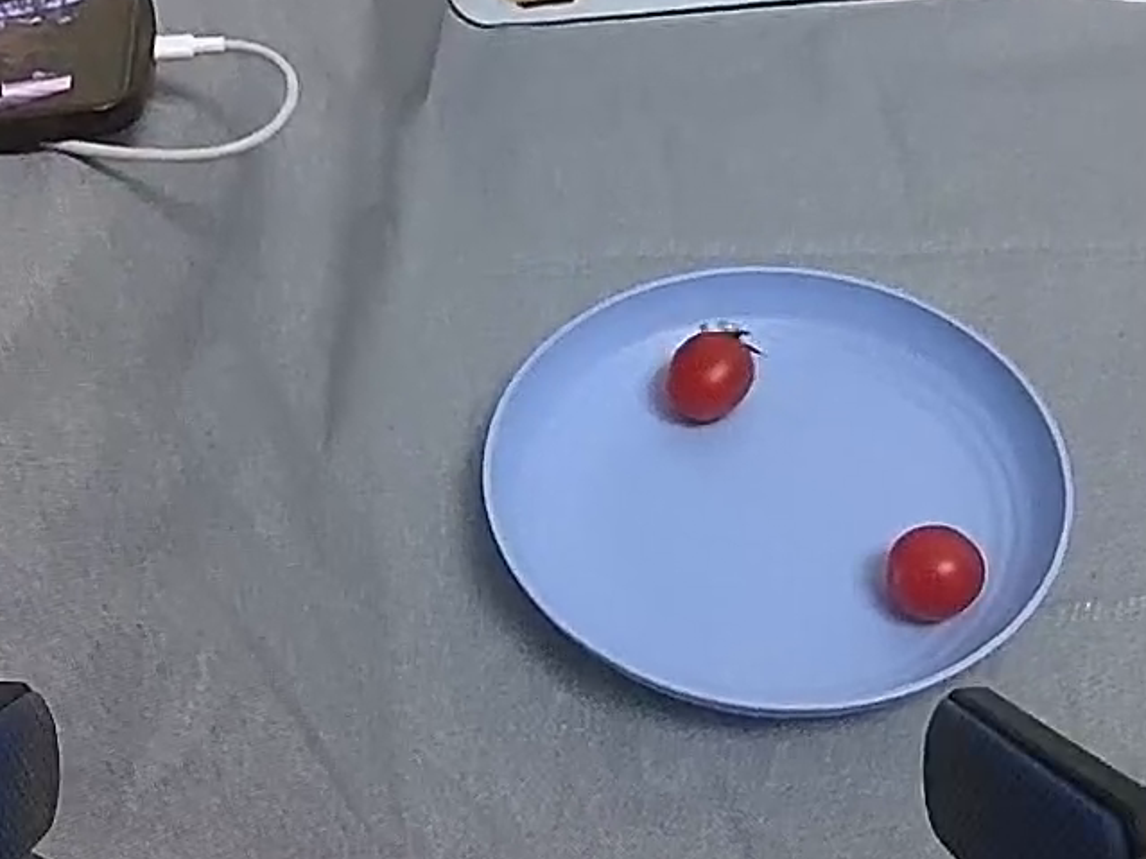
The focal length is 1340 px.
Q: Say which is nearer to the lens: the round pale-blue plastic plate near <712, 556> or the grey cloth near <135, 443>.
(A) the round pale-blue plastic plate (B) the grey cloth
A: B
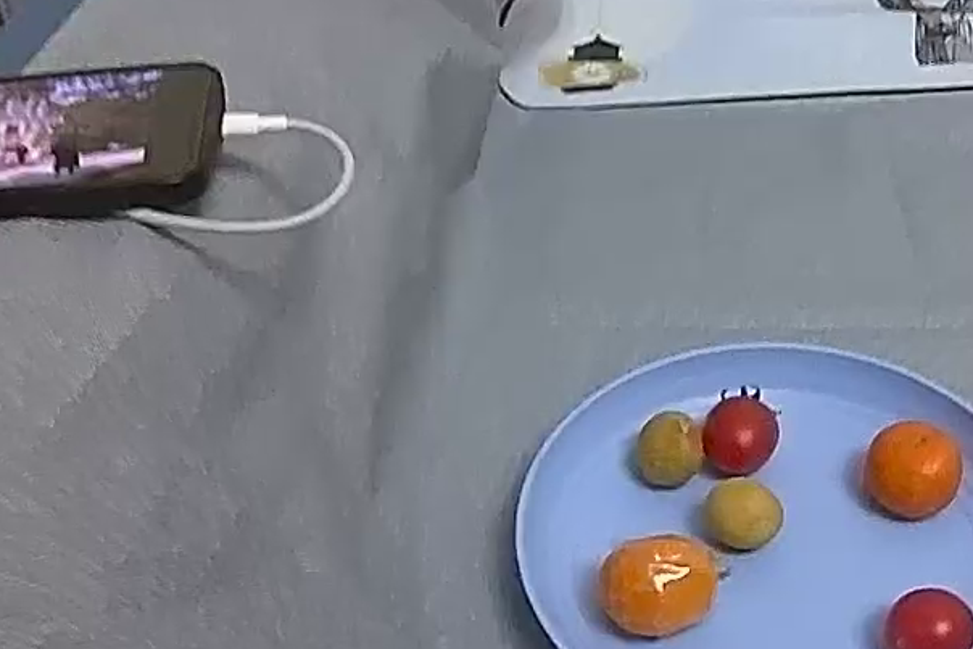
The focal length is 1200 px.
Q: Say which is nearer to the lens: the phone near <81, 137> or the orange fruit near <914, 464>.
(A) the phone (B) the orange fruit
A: A
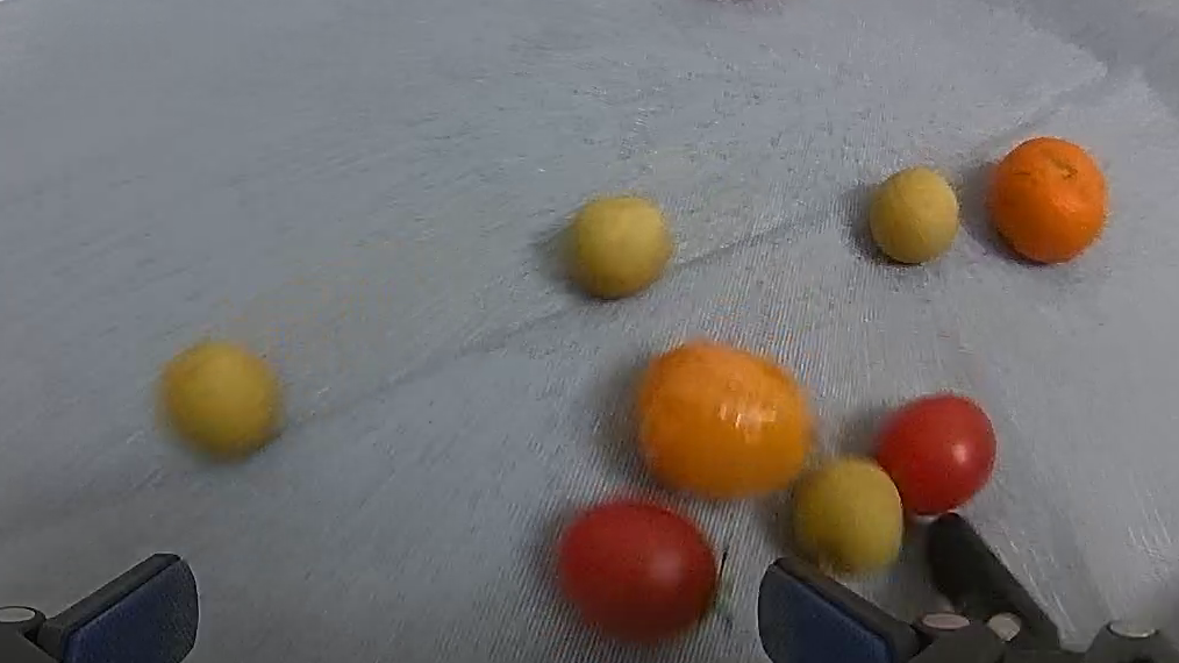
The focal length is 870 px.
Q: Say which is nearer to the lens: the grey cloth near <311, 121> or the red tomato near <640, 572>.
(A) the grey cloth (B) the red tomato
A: B
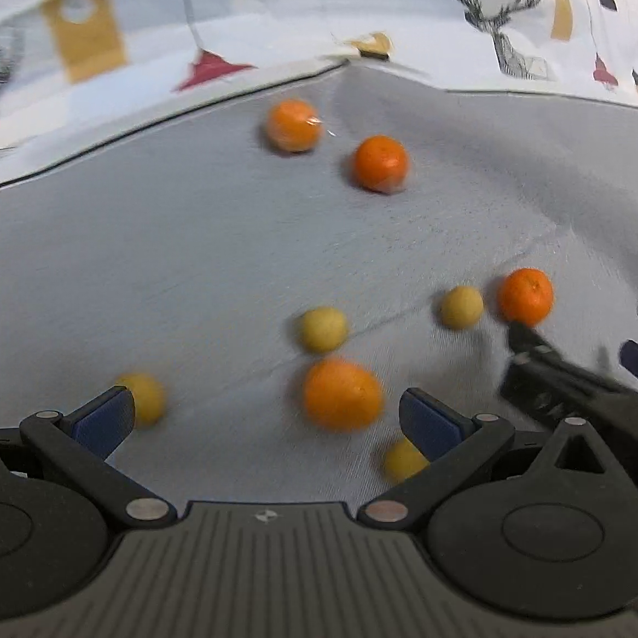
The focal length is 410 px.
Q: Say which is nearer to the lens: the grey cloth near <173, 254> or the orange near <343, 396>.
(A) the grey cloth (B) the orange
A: B
